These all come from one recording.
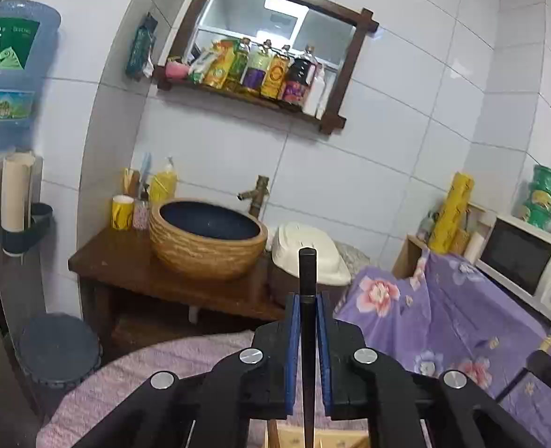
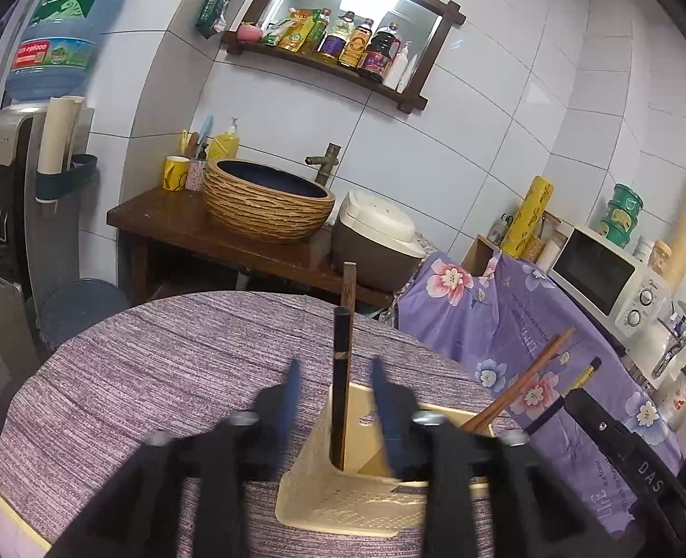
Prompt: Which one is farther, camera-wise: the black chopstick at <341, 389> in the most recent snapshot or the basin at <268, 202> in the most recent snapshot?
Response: the basin

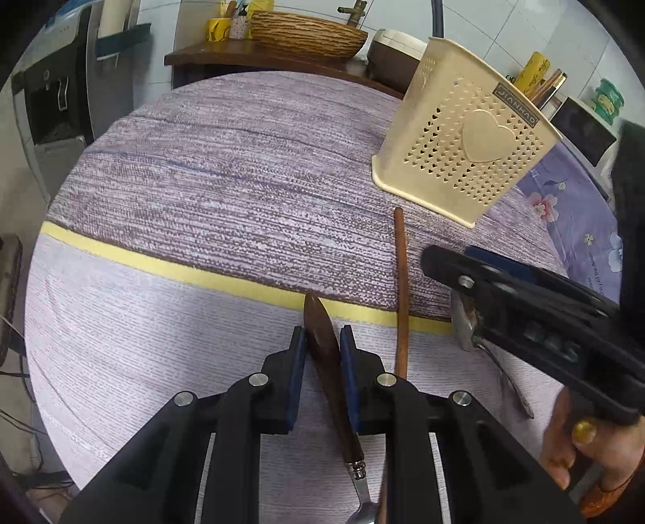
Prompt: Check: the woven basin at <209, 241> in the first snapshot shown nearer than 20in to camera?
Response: no

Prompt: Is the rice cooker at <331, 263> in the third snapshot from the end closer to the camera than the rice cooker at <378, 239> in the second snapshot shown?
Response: no

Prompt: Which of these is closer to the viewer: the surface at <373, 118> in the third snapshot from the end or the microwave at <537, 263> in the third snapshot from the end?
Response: the microwave at <537, 263> in the third snapshot from the end

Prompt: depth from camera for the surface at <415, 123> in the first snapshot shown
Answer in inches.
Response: 44.1in

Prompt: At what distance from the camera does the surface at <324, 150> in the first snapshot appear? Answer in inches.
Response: 44.3in

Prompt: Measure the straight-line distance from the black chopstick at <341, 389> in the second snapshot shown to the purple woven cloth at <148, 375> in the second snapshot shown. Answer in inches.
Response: 10.8in

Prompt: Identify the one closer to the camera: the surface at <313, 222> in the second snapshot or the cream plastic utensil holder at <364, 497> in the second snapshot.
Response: the cream plastic utensil holder at <364, 497> in the second snapshot

